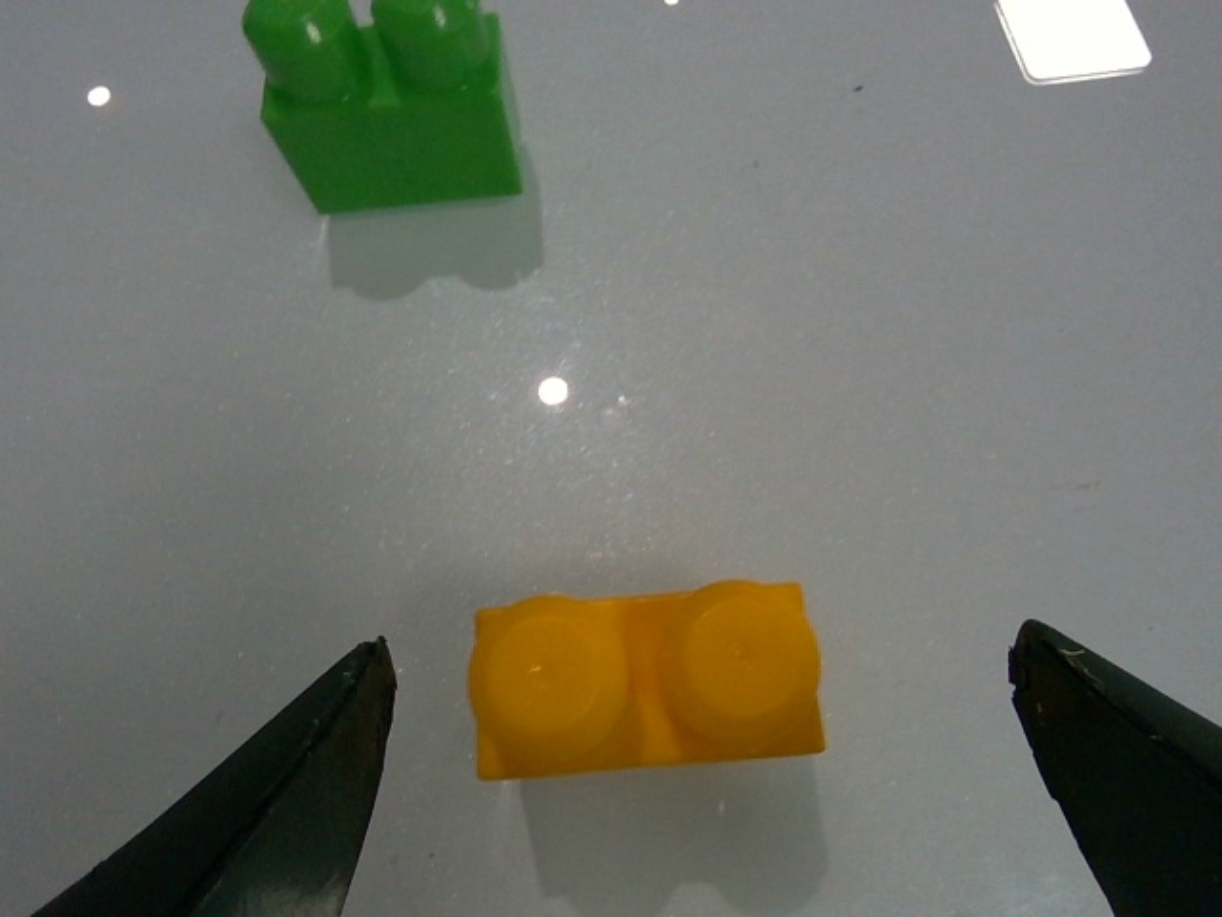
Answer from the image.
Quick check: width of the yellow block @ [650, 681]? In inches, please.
roughly 1.2 inches

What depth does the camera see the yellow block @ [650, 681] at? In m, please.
roughly 0.137 meters

